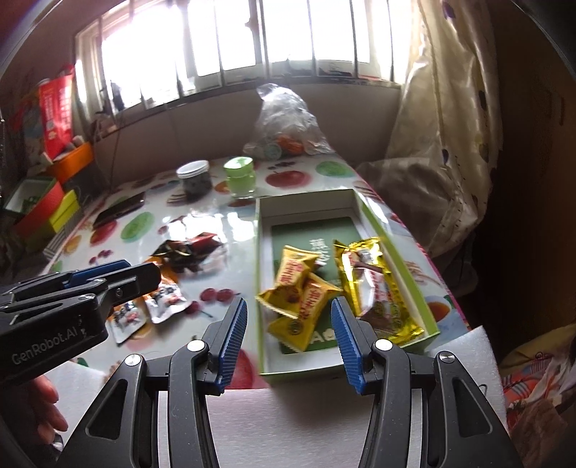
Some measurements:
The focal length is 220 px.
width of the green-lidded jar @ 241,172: 5.4 cm.
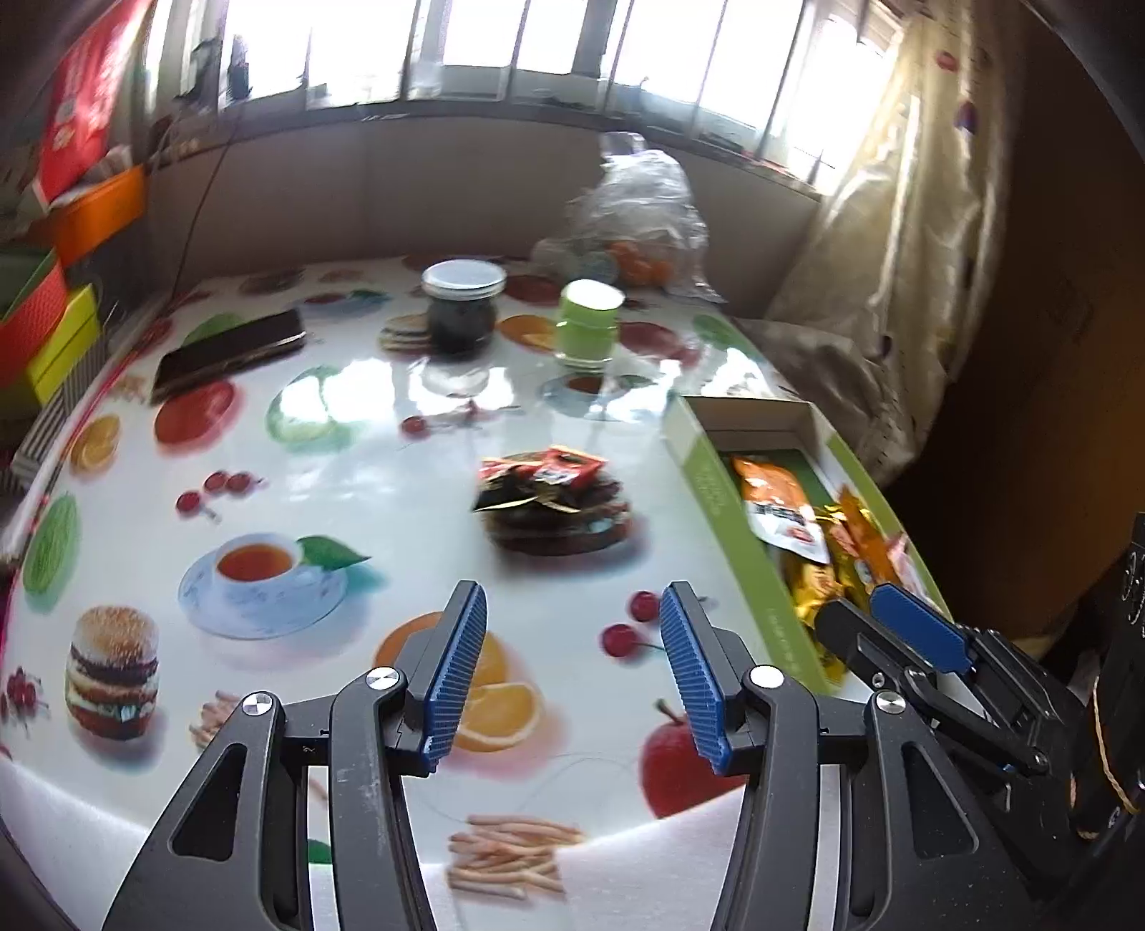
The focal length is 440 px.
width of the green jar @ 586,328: 4.9 cm.
